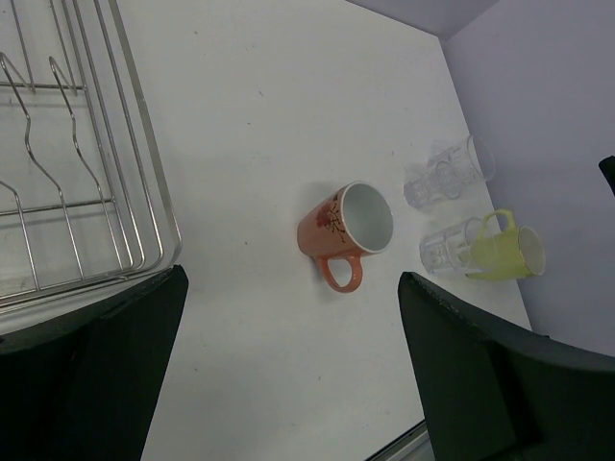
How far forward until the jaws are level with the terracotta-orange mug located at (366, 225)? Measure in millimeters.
210

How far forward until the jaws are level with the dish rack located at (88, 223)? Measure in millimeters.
137

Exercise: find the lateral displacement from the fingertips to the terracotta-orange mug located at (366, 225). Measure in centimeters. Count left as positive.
-7.5

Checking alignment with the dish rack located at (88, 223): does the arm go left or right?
left

